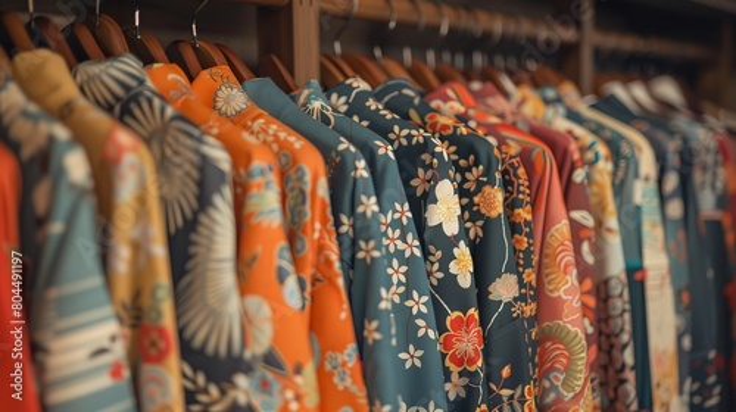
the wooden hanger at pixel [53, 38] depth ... 5 ft
